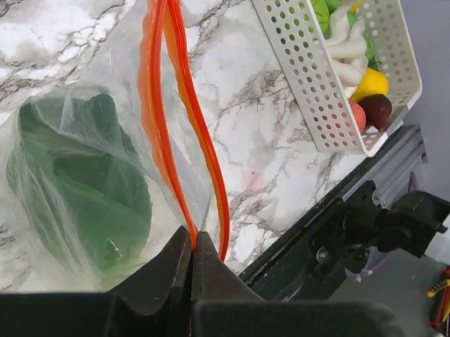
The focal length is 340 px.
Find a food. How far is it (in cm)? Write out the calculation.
Position in the image: (376, 104)
Opposite edges: (372, 95), (385, 129)
Size in pixels = √((385 − 372)² + (129 − 95)²) = 36 px
Actual size ≈ 5.4 cm
Distance from the camera = focal length × actual size / size in pixels = 340 × 5.4 / 36 = 51.0 cm
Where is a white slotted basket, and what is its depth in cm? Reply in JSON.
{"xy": [283, 7], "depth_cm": 42.2}
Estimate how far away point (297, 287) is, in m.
0.523
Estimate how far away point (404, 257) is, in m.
0.714
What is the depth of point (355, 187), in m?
0.606
